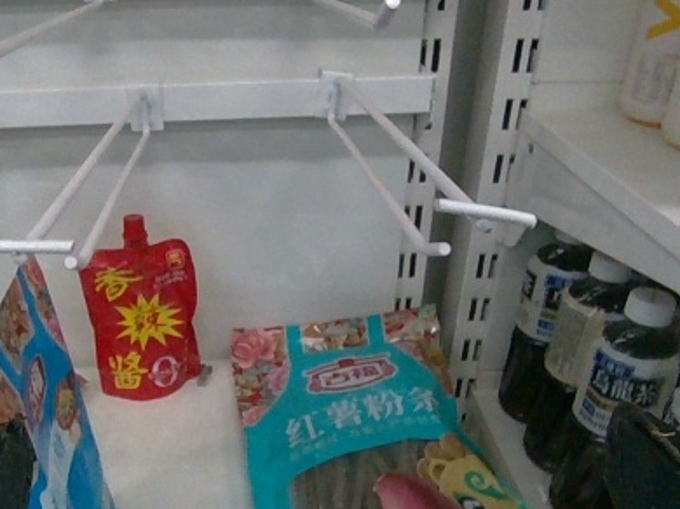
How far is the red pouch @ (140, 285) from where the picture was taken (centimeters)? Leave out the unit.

59.8

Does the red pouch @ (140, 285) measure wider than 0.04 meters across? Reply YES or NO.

YES

